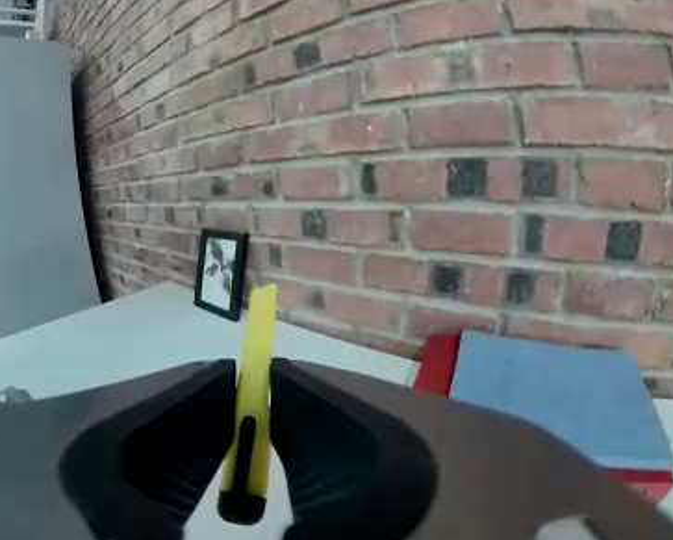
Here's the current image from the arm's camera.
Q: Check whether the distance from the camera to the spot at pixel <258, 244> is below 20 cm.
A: No
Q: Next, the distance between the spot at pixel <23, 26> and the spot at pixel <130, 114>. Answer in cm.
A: Around 115.7 cm.
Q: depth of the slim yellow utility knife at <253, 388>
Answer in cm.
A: Its depth is about 10.8 cm.
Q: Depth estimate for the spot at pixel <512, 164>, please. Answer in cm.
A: Its depth is about 27.4 cm.
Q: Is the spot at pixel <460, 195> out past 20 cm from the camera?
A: Yes
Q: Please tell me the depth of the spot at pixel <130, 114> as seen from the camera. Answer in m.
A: Around 0.489 m.
